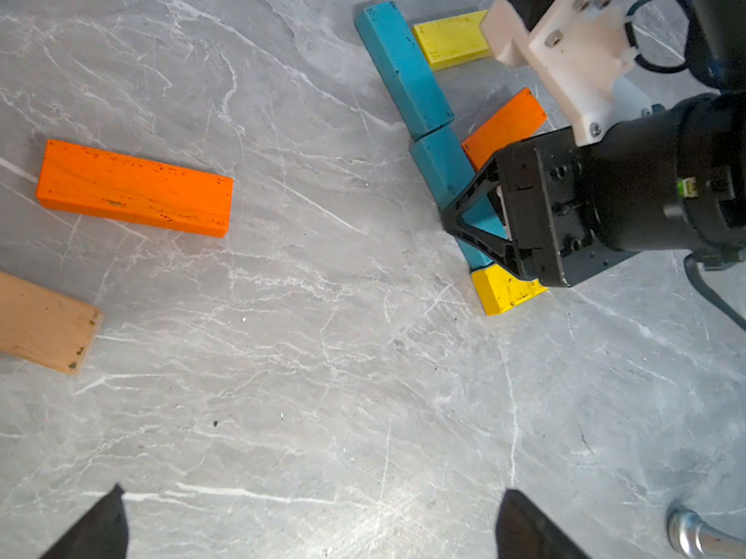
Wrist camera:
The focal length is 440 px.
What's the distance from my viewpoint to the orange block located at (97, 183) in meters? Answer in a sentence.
It's roughly 0.212 metres from the lens.
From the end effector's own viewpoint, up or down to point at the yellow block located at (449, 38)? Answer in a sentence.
Head up to aim at the yellow block located at (449, 38).
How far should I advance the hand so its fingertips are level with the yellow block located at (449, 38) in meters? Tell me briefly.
Looks like 0.294 metres.
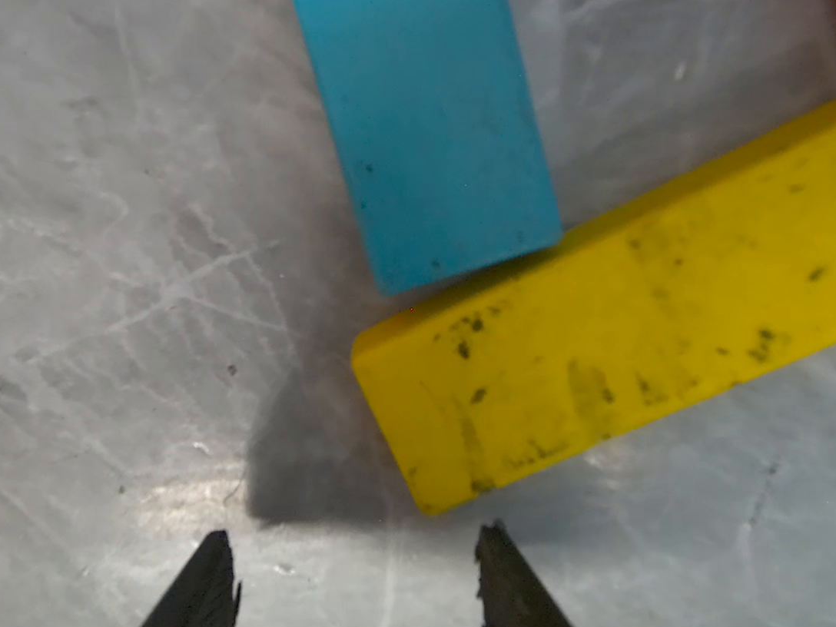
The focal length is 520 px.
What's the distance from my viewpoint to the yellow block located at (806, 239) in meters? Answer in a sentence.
It's roughly 0.077 metres from the lens.
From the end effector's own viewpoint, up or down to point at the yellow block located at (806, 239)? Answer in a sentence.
Head up to aim at the yellow block located at (806, 239).
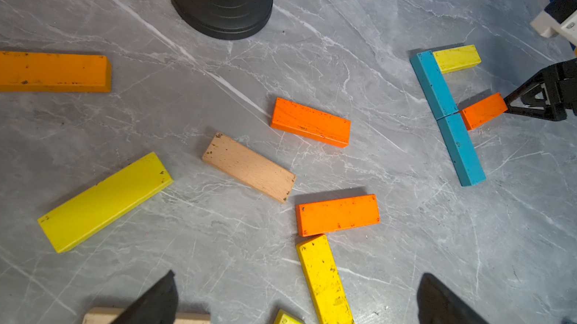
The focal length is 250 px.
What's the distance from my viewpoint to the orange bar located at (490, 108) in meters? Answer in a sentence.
It's roughly 0.361 metres from the lens.
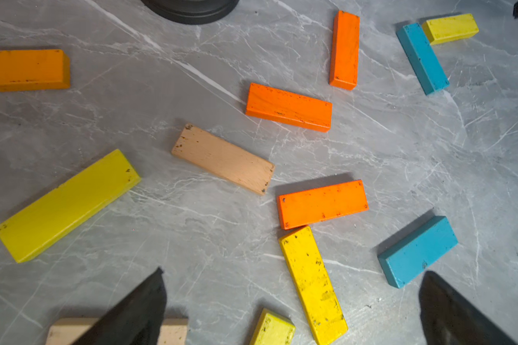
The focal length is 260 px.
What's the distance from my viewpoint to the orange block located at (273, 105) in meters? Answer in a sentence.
It's roughly 0.262 metres from the lens.
